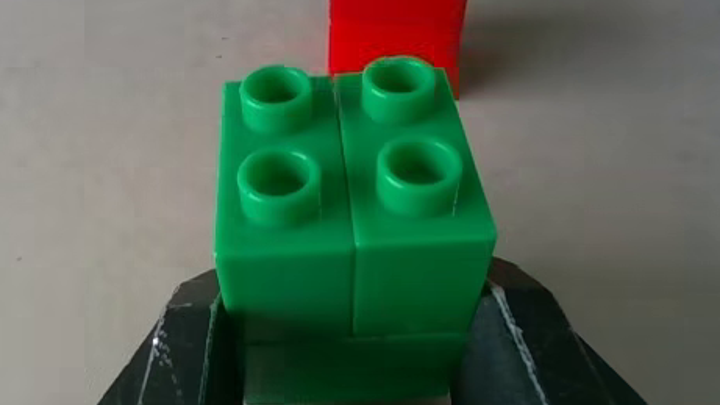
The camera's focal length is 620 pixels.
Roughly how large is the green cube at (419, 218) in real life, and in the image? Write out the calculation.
Actual span ≈ 3.9 cm
Edge pixels: (408, 58), (428, 332)
Span in the image = √((428 − 408)² + (332 − 58)²) = 275 px
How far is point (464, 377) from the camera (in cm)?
8.4
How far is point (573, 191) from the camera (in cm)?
12.7
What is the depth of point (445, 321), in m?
0.08
